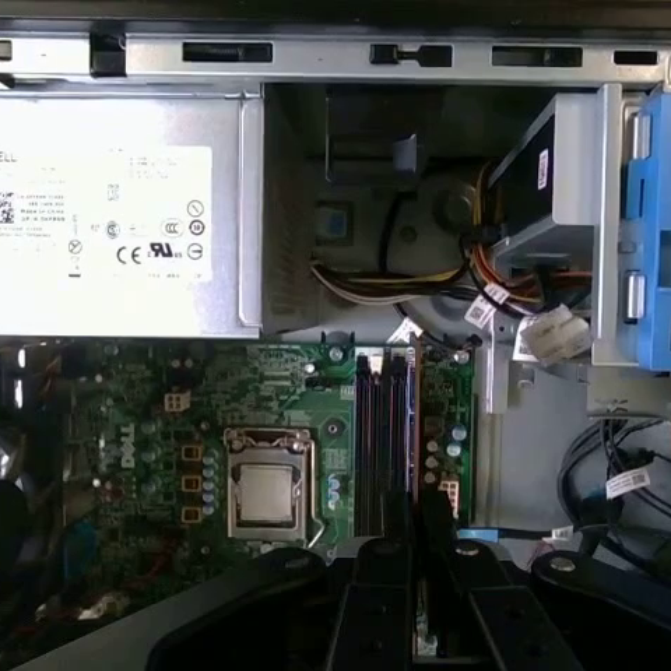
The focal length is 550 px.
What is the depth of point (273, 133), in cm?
19.0
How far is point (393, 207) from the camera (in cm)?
32.3
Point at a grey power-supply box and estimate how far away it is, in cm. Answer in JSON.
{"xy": [105, 213], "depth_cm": 17.6}
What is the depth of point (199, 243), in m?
0.176
